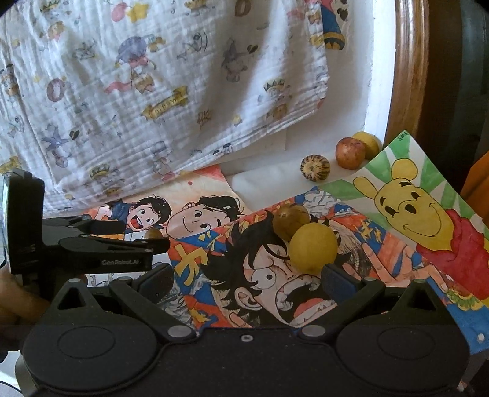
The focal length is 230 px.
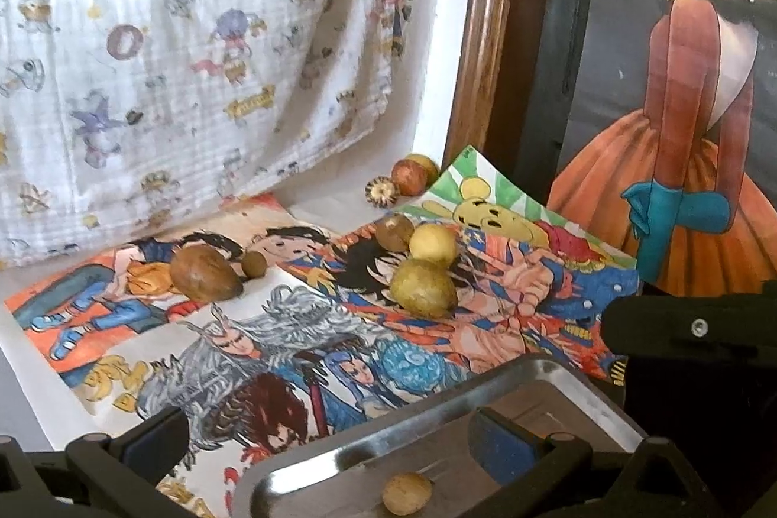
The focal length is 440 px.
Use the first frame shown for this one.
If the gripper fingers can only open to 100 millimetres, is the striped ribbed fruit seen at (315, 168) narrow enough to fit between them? yes
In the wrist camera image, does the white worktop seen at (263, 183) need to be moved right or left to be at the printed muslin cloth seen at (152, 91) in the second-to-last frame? left
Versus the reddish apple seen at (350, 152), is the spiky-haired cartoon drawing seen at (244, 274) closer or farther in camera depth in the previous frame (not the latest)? closer
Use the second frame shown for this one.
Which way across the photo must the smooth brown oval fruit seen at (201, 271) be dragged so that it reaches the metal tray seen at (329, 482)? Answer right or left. right
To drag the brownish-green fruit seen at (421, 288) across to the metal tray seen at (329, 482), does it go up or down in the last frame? down
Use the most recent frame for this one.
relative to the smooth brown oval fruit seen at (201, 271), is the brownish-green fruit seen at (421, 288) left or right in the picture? right
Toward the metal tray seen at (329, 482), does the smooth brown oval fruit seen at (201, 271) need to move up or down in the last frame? down
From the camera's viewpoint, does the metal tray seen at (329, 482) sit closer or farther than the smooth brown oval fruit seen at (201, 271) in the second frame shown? closer
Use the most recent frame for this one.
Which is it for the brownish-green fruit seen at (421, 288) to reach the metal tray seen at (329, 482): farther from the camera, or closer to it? closer
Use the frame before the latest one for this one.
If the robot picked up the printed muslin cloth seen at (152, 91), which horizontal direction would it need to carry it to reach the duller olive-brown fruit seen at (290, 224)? right
